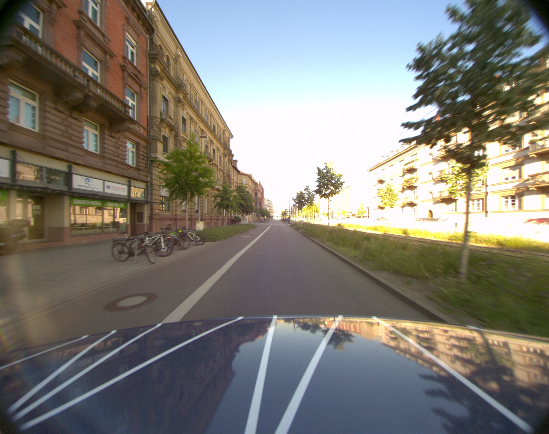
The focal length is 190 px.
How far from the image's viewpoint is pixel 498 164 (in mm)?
21983

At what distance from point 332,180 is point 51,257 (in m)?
14.2

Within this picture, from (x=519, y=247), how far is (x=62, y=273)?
18.7m

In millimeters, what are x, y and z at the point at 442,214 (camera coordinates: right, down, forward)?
(25644, -714, 29632)

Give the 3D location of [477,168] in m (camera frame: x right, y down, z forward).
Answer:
(3.64, -0.91, 3.48)

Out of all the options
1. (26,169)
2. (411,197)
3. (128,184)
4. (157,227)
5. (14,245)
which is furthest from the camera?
(411,197)

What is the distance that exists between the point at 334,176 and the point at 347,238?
4.92 metres

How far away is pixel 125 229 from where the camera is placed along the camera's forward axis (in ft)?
44.2

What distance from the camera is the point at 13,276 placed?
5.26 metres

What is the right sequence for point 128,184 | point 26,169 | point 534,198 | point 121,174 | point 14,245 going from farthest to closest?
point 534,198, point 128,184, point 121,174, point 26,169, point 14,245

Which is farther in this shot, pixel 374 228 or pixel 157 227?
pixel 374 228

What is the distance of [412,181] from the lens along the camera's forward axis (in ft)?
116

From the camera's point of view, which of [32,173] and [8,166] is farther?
[32,173]

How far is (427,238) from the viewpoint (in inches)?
602

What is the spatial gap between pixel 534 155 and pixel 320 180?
883 inches

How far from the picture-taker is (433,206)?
3138 cm

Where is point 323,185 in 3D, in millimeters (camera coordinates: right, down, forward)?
(3292, -2313, 13215)

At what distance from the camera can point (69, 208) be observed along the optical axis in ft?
32.3

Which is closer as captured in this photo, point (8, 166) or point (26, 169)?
point (8, 166)

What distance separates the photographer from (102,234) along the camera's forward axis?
11.7 metres

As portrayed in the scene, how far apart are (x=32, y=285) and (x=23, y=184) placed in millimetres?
6458

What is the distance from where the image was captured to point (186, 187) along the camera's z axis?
13.1 metres

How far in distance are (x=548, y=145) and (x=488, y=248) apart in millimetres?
16868
